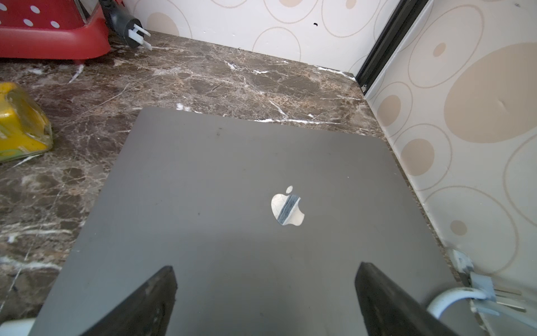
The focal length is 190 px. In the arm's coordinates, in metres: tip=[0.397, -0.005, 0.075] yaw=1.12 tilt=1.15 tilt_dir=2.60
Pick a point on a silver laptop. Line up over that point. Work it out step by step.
Silver laptop: pixel (209, 180)
Where the gripper would land: (253, 290)
Gap right in the image ~ -0.045 m
Gap up in the image ~ 0.079 m
Image right, in the arm's axes = (cos(yaw), sin(yaw)) = (cos(1.12), sin(1.12)) = (0.436, 0.900)
Image up, in the arm's axes = (-sin(yaw), cos(yaw)) = (-0.900, 0.436)
Move = gap right * image right + gap up * image up = -0.045 * (0.436, 0.900) + 0.079 * (-0.900, 0.436) = (-0.091, -0.006) m
Goal = tip + move = (0.397, -0.005) + (-0.091, -0.006) = (0.306, -0.011) m
Length of the move = sqrt((-0.091)**2 + (-0.006)**2) = 0.091 m
Lined up to begin with (within 0.02 m)? 0.091 >= 0.02, so no
